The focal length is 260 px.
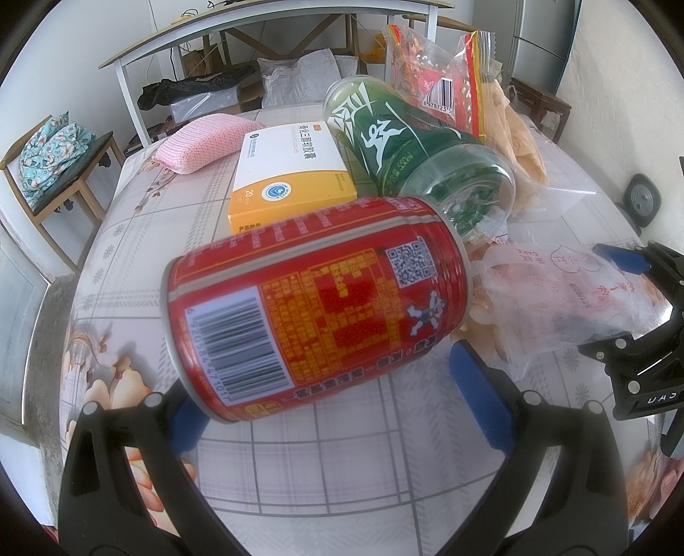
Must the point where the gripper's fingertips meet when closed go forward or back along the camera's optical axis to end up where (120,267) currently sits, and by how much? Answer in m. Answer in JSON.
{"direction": "forward", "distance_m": 0.046}

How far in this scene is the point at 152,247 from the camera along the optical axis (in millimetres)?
189

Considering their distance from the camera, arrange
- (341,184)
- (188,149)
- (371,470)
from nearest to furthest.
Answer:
1. (371,470)
2. (341,184)
3. (188,149)

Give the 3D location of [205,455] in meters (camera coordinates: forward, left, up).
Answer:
(0.104, 0.075, -0.099)

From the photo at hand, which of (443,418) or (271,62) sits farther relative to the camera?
(271,62)

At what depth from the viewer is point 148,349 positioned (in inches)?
5.43

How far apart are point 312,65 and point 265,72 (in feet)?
0.853

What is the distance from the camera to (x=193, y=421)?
7.5 centimetres

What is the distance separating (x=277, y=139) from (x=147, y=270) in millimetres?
151

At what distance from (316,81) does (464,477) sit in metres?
1.519

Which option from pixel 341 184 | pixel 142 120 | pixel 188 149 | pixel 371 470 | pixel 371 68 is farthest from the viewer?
pixel 371 68

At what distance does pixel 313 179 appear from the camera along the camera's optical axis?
0.148m

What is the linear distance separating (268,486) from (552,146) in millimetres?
579

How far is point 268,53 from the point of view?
1268mm

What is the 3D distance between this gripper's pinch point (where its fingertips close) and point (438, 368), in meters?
0.055

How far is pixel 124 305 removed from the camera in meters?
0.156

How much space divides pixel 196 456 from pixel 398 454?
0.356 ft

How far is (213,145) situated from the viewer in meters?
0.234

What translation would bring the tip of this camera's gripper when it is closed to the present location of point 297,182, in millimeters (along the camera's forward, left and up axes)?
(17, 27, 88)

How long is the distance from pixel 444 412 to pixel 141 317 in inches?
8.21

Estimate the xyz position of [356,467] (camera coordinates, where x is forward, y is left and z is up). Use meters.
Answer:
(0.103, -0.007, -0.094)

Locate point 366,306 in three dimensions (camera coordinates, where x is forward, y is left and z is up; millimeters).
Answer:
(83, -8, -10)

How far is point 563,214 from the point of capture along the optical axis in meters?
0.221

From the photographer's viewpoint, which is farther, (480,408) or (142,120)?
(142,120)

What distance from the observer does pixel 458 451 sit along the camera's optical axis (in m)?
0.103

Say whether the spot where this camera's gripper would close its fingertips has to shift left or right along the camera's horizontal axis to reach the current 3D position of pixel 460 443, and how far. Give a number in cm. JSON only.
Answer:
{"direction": "right", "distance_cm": 6.1}

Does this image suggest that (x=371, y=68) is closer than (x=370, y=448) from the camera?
No
